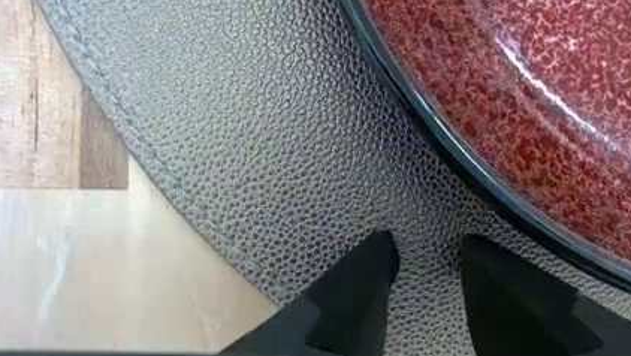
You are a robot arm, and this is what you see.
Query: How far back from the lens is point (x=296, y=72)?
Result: Roughly 10.5 centimeters.
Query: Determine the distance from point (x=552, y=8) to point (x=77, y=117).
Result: Roughly 10.4 centimeters.
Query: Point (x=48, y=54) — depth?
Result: Roughly 10.2 centimeters.
